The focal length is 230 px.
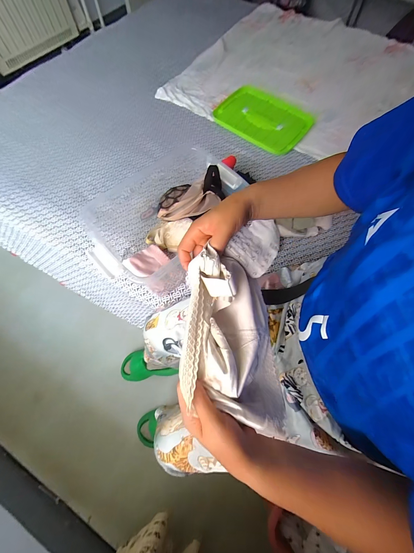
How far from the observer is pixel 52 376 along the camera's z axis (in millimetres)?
916

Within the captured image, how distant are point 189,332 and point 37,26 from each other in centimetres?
237.4

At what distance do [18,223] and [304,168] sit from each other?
79.0 cm

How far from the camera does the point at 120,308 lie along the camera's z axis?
0.778 metres

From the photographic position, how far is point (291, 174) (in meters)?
0.354

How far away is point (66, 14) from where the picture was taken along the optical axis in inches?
61.91

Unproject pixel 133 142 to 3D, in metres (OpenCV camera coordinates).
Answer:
(-0.261, -0.472, 0.802)

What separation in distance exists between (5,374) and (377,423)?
4.092 ft

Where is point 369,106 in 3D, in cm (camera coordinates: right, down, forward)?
(77.7, -81.0, 108.3)

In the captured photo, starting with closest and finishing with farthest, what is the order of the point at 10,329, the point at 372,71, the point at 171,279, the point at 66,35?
1. the point at 171,279
2. the point at 10,329
3. the point at 372,71
4. the point at 66,35

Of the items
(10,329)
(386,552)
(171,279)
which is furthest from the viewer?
(10,329)

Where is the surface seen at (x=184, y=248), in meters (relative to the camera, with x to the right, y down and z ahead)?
(-0.032, -0.040, 0.323)

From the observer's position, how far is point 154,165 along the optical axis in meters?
0.759

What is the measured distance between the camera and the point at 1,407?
2.904ft

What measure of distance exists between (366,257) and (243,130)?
31.44 inches

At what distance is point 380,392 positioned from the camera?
0.726 ft

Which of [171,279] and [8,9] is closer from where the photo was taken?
[171,279]

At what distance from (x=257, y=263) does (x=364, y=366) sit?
0.168 m

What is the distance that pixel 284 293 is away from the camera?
44.8 centimetres

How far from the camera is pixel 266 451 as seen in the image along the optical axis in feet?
0.853

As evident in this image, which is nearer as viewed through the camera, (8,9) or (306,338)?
(306,338)

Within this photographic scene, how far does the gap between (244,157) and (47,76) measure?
40.46 inches
